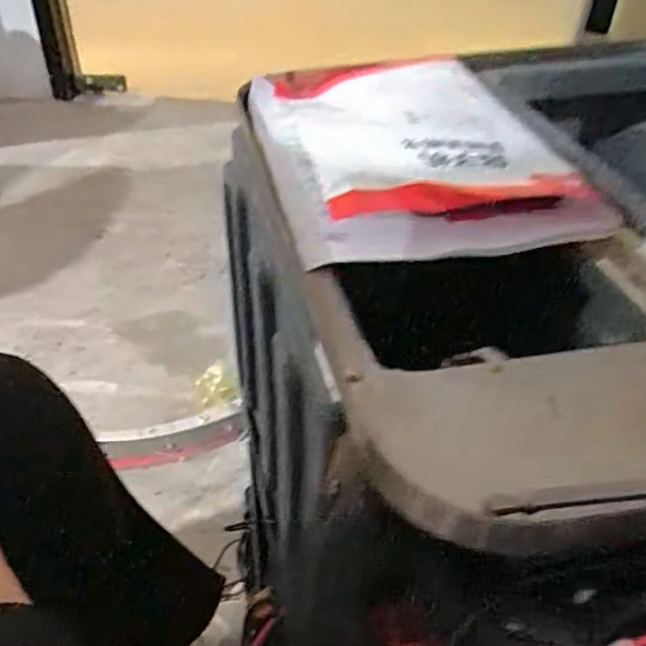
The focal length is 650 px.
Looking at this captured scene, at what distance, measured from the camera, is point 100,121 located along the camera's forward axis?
2.139m

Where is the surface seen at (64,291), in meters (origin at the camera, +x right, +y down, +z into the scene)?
(-0.566, -0.065, 1.398)

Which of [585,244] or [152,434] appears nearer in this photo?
[585,244]

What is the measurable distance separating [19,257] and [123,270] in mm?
290

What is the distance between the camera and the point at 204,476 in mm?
969

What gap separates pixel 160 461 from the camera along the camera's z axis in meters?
0.963

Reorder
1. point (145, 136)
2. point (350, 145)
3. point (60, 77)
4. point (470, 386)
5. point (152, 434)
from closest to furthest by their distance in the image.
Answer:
point (470, 386) < point (350, 145) < point (152, 434) < point (145, 136) < point (60, 77)

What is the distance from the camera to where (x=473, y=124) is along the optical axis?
35.2 centimetres

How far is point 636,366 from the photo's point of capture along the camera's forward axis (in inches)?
9.64

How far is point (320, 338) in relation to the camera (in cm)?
25.2

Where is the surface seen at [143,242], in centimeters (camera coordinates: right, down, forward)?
(-42.1, -17.9, 152.7)

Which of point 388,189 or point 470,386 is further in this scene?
point 388,189

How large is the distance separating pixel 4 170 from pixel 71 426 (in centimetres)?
164.4

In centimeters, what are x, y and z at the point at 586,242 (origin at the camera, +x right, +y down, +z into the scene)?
(11.3, -3.2, 30.9)

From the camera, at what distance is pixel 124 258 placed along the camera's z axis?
1.469 m

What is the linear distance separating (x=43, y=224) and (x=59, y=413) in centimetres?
139.0

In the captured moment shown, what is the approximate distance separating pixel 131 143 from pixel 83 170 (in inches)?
7.51

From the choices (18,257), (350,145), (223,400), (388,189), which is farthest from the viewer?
(18,257)

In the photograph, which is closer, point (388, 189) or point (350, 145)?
point (388, 189)

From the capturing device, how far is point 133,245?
151.6 centimetres

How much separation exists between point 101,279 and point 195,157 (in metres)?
0.582

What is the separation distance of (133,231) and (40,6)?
117.9cm

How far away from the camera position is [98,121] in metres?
2.140
